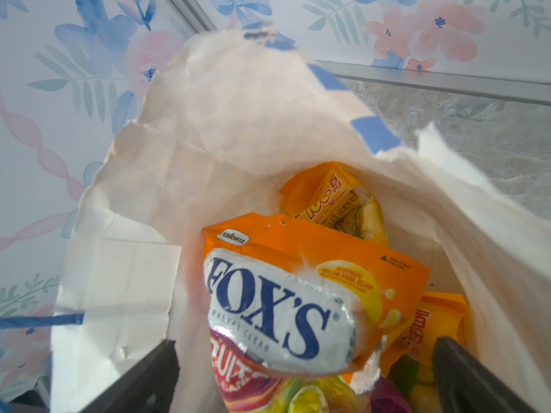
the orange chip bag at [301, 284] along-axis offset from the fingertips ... 21 mm
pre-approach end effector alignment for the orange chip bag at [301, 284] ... 0 mm right, 13 mm up
